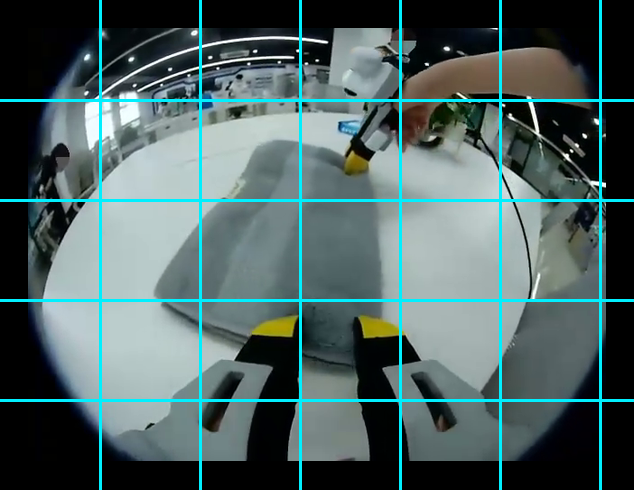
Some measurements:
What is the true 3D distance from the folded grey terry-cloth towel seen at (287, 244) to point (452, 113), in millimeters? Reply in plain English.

They're about 624 mm apart.

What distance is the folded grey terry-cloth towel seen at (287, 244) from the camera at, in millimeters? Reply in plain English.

165 mm or so.

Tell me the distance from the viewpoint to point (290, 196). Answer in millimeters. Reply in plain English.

Maybe 214 mm.

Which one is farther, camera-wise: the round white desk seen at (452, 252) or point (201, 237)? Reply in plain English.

The round white desk seen at (452, 252) is the farther one.

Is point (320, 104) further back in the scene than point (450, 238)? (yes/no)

yes

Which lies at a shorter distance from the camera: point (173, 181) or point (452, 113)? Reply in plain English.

Going with point (173, 181).

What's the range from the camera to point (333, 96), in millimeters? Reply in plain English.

It's roughly 1813 mm from the lens.

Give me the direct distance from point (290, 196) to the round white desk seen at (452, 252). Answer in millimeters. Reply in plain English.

About 205 mm, straight-line.

